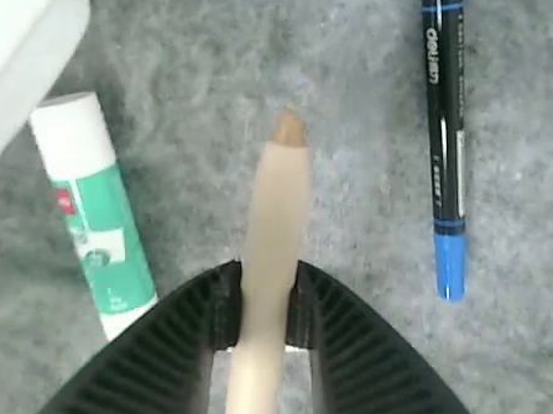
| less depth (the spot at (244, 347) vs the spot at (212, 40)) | the spot at (244, 347) |
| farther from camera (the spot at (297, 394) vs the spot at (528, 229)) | the spot at (297, 394) |
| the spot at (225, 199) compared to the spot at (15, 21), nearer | the spot at (15, 21) |
